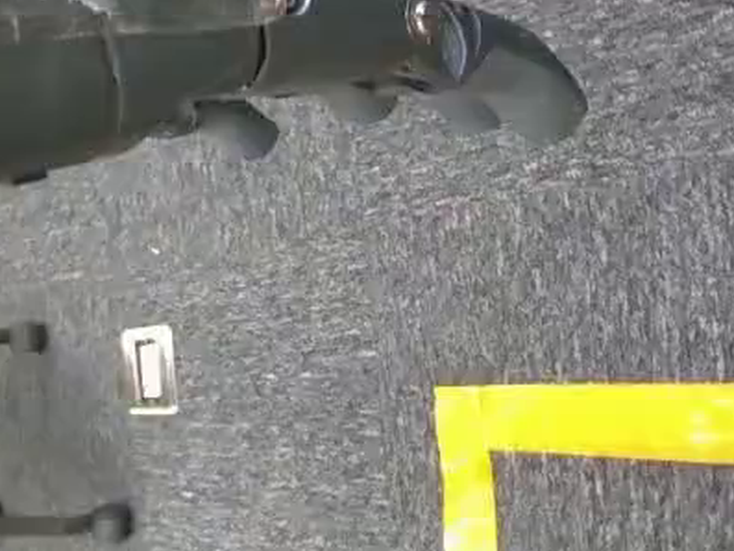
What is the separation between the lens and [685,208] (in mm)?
593

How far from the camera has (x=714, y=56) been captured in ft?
1.913

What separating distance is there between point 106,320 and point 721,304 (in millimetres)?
855

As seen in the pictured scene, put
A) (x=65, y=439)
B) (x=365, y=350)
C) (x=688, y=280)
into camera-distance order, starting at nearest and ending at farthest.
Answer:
(x=688, y=280) → (x=365, y=350) → (x=65, y=439)

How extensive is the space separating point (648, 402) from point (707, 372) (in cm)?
5.1

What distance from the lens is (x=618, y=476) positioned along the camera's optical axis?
2.036ft

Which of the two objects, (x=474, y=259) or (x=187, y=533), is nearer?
(x=474, y=259)

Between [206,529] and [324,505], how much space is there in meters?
0.223

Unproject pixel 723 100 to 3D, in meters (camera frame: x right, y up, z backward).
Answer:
(0.257, 0.125, -0.577)

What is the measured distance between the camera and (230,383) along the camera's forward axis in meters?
0.955

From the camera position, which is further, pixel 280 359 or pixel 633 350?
pixel 280 359

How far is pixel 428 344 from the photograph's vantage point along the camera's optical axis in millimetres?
753

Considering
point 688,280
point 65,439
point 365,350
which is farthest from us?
point 65,439

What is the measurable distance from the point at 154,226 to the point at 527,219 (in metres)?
0.564

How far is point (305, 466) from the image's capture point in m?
0.866

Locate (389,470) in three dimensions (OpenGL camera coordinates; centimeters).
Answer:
(2.2, -19.7, -78.4)

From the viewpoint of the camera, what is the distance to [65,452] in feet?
4.029

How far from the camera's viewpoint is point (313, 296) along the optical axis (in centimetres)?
85.9

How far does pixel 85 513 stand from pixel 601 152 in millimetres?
911

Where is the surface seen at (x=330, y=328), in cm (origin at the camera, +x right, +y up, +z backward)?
(-3.9, -5.7, -84.1)

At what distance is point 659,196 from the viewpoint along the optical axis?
60.7 centimetres

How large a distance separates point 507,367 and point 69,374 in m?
0.785

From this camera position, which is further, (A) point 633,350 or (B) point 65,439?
(B) point 65,439
